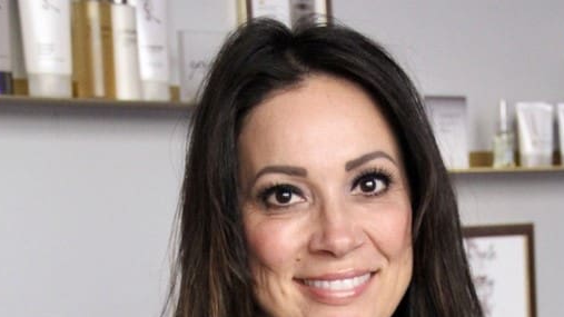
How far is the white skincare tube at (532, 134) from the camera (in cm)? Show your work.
Edge pixels: (534, 102), (535, 167)
True span: about 13.5 cm
Apparent span = sqrt((535 - 534)^2 + (167 - 102)^2) = 65 px
Focal length: about 1160 px
Distance = focal length * true span / apparent span = 1160 * 13.5 / 65 = 240.9 cm
